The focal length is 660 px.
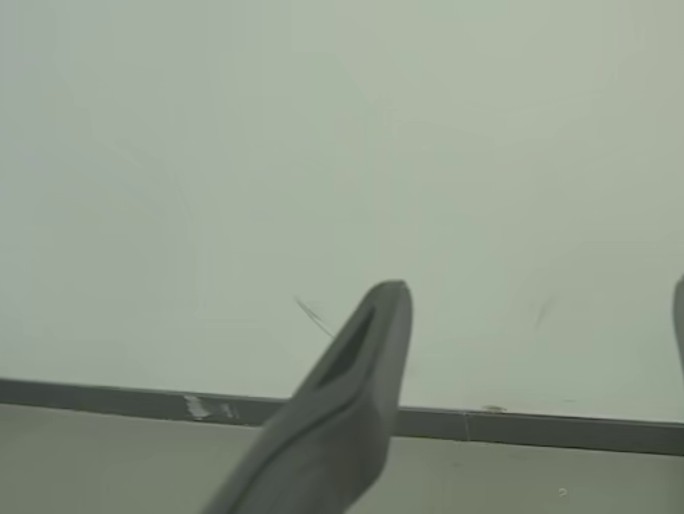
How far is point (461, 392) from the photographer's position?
2.233 feet

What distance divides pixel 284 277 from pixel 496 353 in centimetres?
22.5

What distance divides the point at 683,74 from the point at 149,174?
19.33 inches

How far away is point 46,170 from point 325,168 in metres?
0.304

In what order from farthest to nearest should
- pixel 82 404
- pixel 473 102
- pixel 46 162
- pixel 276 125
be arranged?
pixel 82 404, pixel 46 162, pixel 276 125, pixel 473 102

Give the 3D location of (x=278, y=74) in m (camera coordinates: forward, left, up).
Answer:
(0.573, 0.050, 0.149)

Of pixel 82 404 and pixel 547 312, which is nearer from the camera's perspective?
pixel 547 312

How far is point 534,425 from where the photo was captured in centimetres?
66.4

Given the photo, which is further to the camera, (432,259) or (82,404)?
(82,404)

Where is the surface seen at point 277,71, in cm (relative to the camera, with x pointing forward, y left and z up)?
(57.2, 5.1, 15.1)

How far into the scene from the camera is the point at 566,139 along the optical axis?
49.6 cm

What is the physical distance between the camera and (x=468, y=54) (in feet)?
1.626

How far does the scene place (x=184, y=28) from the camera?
1.925 ft

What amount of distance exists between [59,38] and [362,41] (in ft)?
0.925

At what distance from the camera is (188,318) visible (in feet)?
2.549

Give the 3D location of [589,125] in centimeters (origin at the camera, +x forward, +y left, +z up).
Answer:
(48.3, -18.6, 10.1)

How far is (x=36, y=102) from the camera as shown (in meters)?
0.693

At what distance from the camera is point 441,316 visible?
63.9cm

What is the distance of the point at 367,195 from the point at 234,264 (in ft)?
0.582

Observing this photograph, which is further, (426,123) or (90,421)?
(90,421)

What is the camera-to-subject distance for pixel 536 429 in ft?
2.187

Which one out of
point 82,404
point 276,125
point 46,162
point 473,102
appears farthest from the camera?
point 82,404

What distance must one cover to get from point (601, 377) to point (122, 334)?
0.545 metres
